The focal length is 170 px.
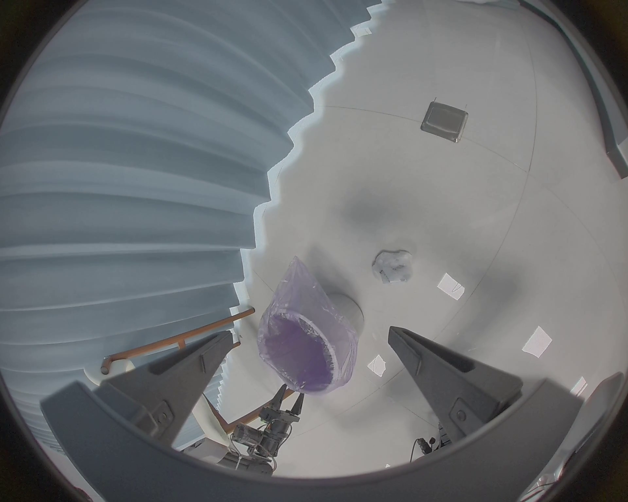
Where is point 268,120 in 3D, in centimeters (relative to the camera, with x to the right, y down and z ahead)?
(-15.2, -44.6, 47.8)

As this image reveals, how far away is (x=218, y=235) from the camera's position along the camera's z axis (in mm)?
587

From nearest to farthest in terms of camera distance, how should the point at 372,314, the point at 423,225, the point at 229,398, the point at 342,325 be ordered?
the point at 342,325 → the point at 423,225 → the point at 372,314 → the point at 229,398

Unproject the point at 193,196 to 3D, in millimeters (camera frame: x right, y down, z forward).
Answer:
(-407, -187, 484)

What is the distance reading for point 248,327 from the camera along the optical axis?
88.1 centimetres

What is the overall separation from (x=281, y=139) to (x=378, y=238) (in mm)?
507

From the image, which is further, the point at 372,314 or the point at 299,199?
the point at 299,199

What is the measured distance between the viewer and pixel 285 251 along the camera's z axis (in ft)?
2.209

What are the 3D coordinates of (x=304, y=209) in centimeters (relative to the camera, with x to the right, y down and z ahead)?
(-3.2, -15.1, 60.6)

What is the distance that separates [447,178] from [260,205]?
70.4 cm

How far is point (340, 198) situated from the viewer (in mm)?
523

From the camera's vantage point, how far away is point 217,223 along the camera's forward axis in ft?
1.897

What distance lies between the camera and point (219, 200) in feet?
1.869

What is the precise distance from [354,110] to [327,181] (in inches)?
10.39

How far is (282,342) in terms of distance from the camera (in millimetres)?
396

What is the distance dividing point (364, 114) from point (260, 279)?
2.597 ft

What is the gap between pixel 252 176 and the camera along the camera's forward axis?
1.973 ft

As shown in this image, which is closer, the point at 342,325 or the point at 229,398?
the point at 342,325

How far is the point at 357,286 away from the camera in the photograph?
1.661 ft

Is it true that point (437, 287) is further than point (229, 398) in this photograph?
No

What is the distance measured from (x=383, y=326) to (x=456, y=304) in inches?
8.55

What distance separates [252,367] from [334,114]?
1.377 m

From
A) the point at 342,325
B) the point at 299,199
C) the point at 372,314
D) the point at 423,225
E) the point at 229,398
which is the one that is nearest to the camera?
the point at 342,325
